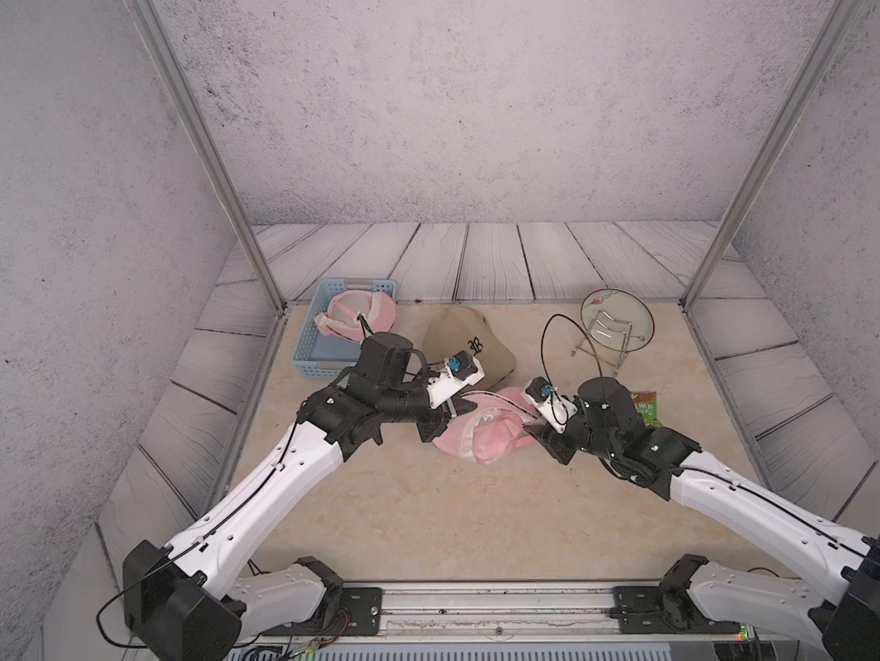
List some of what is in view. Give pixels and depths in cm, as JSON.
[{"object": "white ceramic plate red flowers", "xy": [617, 321], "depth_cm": 101.3}, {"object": "chrome wire plate rack", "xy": [608, 340], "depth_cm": 109.2}]
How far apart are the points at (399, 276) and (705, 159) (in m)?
0.786
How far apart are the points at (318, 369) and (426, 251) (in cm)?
40.3
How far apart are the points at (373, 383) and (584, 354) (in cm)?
68.1
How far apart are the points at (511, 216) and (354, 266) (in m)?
0.440
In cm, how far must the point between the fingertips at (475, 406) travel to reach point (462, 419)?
3.0
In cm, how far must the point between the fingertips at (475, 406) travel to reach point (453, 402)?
8.0
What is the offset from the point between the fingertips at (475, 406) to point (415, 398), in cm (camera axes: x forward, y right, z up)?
-8.9, -8.9, 2.7
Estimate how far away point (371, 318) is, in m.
1.110
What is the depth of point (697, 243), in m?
1.125
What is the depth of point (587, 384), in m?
0.640
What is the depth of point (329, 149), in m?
0.939
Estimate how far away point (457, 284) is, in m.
1.223
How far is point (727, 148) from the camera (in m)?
0.935
